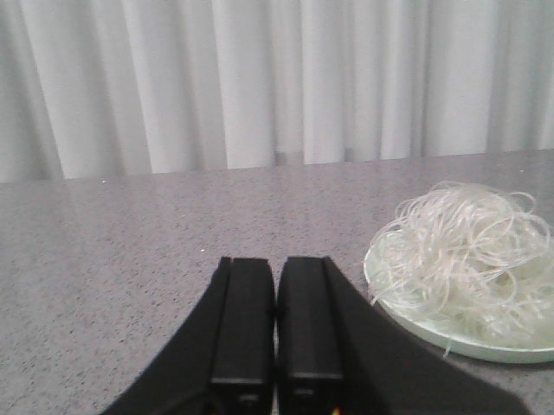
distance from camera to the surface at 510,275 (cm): 29.9
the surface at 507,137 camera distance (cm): 73.6
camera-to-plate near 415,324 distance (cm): 30.6
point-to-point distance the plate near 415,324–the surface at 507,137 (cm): 55.4
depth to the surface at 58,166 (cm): 76.0
